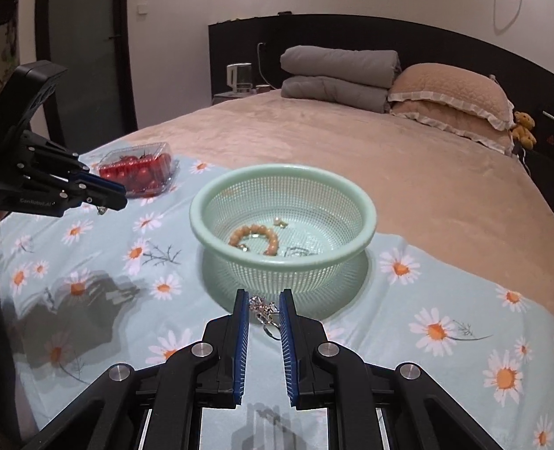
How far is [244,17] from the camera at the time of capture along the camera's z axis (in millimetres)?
1763

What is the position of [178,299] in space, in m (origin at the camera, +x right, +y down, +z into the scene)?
(-0.109, 0.083, 0.279)

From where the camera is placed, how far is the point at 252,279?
264 millimetres

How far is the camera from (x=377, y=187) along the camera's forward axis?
0.498m

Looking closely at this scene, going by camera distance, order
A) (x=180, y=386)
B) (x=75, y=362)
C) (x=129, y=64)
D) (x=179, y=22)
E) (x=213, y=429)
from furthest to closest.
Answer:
1. (x=179, y=22)
2. (x=129, y=64)
3. (x=75, y=362)
4. (x=213, y=429)
5. (x=180, y=386)

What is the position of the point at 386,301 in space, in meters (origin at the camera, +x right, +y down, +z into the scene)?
(0.122, 0.084, 0.274)

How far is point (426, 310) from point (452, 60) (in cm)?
163.6

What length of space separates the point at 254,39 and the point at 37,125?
1727 mm

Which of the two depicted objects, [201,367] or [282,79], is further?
[282,79]

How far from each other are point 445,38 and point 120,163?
5.799 ft

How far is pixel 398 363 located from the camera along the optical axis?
21.5 cm

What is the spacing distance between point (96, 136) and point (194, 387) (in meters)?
2.057

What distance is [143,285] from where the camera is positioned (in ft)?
0.950

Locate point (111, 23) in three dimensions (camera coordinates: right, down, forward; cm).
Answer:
(-112.9, -144.1, 123.3)

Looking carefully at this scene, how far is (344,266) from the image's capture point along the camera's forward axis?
32.1cm

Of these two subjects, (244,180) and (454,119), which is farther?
(454,119)

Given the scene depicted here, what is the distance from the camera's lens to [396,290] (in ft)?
0.934

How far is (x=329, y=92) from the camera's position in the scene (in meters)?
1.296

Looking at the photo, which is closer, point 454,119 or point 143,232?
point 143,232

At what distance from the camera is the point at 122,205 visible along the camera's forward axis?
0.738ft

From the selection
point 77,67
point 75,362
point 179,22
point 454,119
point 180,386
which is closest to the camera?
point 180,386

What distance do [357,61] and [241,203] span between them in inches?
47.70

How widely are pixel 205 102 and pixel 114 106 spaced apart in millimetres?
938
